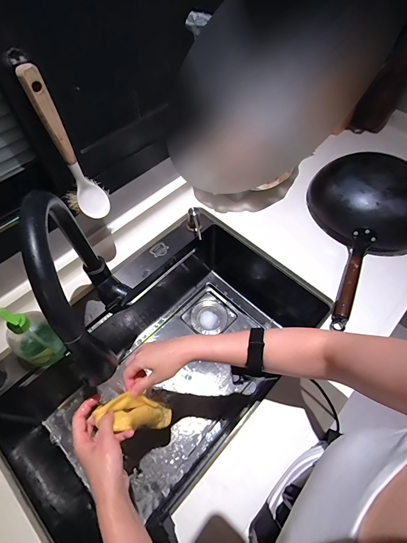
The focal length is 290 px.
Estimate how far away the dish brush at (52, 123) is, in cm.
47.2
